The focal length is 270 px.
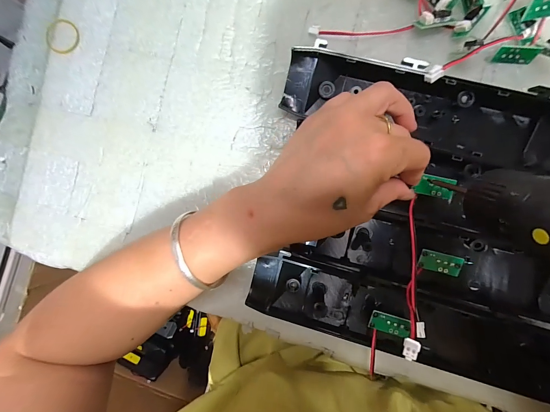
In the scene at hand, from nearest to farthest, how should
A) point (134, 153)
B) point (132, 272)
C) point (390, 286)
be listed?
point (132, 272) → point (390, 286) → point (134, 153)

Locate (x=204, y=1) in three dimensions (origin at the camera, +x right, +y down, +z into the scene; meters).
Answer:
(-0.062, -0.183, 0.244)

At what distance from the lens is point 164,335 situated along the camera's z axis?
88.6 cm

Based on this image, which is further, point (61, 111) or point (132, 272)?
point (61, 111)

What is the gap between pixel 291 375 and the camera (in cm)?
22.8

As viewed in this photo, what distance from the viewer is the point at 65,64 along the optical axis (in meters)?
0.253

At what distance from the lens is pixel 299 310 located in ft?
0.747

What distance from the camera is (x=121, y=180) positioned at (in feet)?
0.832

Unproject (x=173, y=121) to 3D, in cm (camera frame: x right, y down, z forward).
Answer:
(-9.2, -7.7, 24.8)

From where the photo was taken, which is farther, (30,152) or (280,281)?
(30,152)

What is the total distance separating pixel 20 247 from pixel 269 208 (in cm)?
26.5

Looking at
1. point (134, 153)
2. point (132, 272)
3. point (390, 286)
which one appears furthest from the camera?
point (134, 153)

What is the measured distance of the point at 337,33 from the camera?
230mm

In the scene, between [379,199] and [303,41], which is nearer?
[379,199]

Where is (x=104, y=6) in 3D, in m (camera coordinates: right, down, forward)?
(-0.156, -0.183, 0.250)

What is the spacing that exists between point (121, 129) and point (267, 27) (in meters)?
0.159

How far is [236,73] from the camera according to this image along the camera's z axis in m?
0.242

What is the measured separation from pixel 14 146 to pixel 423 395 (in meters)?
0.433

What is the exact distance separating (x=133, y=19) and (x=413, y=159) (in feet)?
0.882

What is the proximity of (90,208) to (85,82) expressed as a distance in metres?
0.116

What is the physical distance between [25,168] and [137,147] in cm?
11.3

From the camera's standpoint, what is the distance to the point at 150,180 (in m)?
0.251

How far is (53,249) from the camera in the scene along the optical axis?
0.258 m
